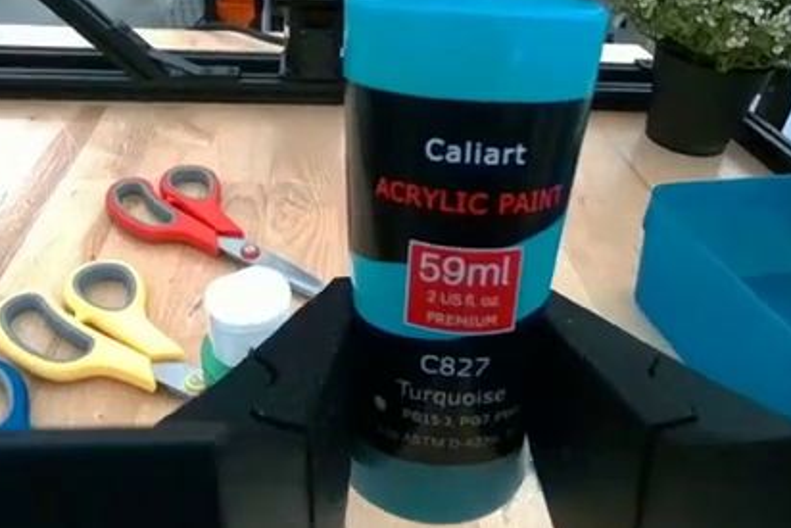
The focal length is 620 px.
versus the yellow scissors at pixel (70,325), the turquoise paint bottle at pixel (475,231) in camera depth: closer
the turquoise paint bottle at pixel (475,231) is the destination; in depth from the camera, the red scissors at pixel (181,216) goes closer
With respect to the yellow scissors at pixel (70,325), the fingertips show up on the right side of the frame.
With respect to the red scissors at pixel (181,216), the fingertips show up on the right side of the frame.
